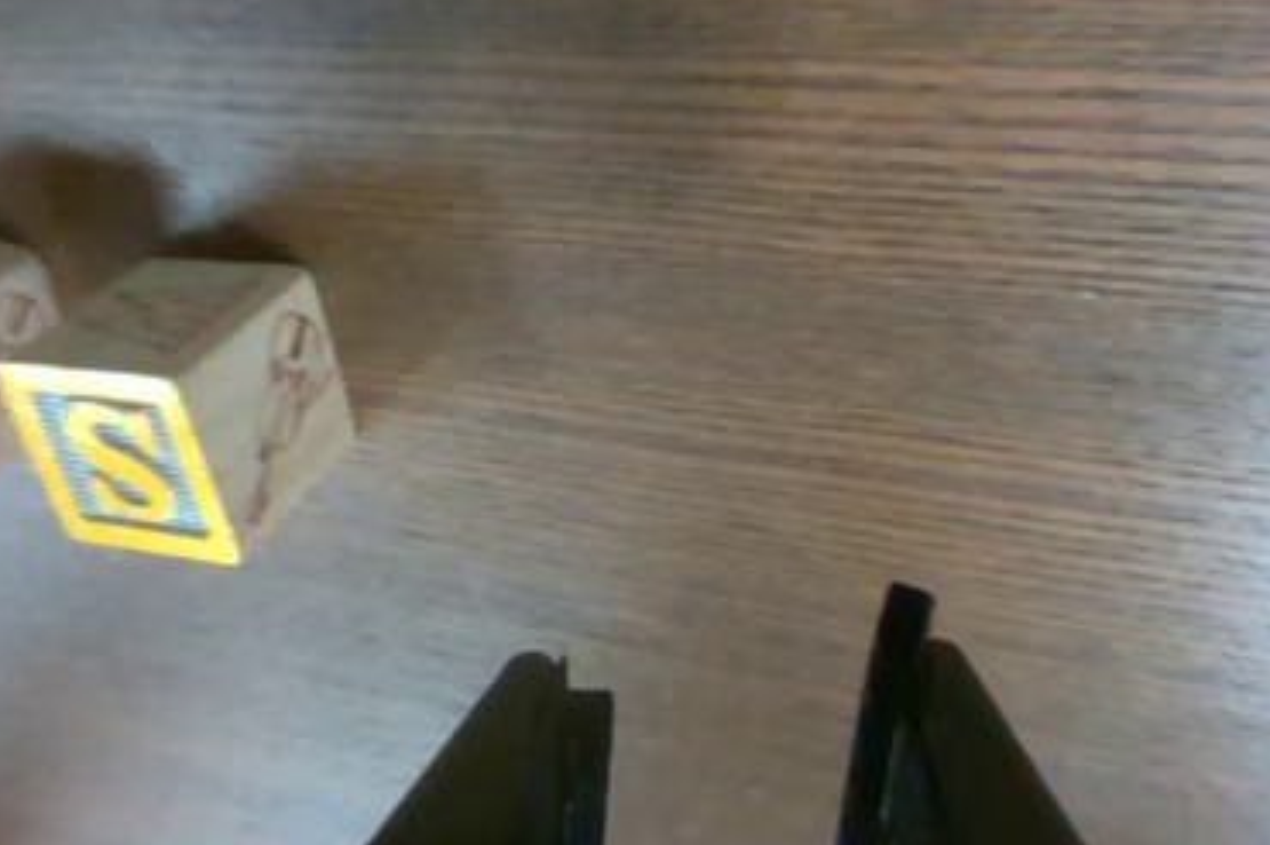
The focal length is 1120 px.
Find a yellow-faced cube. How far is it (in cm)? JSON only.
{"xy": [180, 413], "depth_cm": 13.8}
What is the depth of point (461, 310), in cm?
15.5
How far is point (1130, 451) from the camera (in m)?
0.134
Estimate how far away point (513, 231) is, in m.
0.146
